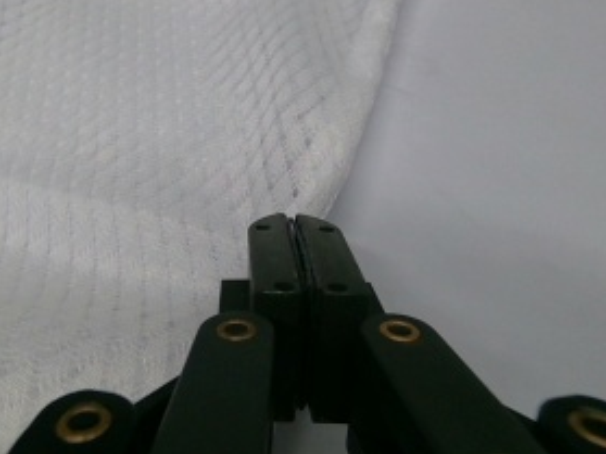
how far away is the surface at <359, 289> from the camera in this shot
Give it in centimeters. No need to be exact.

That's 8 centimeters.

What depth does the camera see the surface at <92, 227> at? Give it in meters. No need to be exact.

It's about 0.11 meters away.

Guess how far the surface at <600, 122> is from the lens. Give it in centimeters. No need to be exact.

15 centimeters, roughly.

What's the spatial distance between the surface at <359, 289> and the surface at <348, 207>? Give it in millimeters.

Approximately 52 millimeters.

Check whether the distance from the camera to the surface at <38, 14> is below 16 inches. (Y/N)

Y

